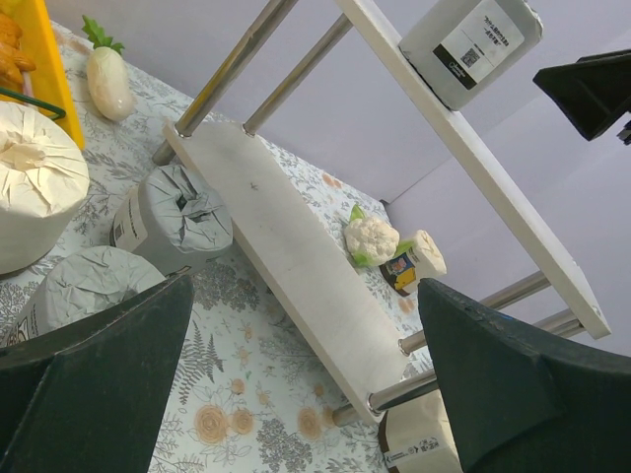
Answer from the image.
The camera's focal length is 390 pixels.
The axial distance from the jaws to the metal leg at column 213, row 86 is 39 cm.
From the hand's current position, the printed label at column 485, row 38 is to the right.
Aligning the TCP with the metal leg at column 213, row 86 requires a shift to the left.
